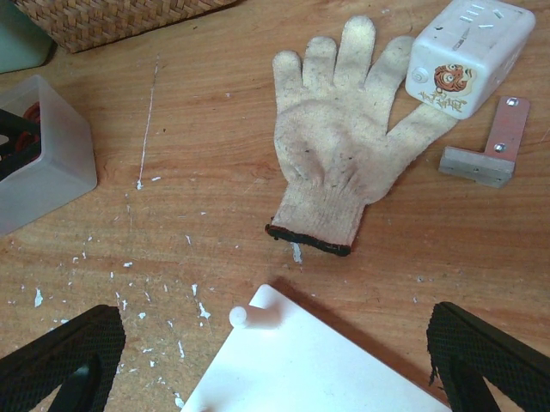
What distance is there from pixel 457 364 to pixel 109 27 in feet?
1.531

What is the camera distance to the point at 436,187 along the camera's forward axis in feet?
0.815

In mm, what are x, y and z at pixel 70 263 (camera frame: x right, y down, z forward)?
(-196, 57, 320)

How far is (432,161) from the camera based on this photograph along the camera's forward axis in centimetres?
25.6

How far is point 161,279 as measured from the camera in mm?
286

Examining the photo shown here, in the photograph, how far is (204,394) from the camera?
22.8 centimetres

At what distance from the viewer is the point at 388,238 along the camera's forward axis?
0.806 feet

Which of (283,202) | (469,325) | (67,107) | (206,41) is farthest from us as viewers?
(206,41)

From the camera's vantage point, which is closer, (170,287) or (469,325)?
(469,325)

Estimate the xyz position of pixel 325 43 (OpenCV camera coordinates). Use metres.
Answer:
(0.051, -0.153, 0.316)

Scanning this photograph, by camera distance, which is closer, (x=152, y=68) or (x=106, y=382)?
(x=106, y=382)

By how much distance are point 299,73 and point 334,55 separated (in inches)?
1.43

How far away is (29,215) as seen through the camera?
34.2 cm

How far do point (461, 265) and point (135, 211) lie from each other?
27.9cm

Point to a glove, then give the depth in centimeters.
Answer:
(339, 146), 27.1 centimeters

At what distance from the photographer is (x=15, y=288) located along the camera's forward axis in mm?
328

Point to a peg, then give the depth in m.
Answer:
(239, 316), 0.180 m

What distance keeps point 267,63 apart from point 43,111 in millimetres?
216

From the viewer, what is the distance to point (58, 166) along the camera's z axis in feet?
0.978
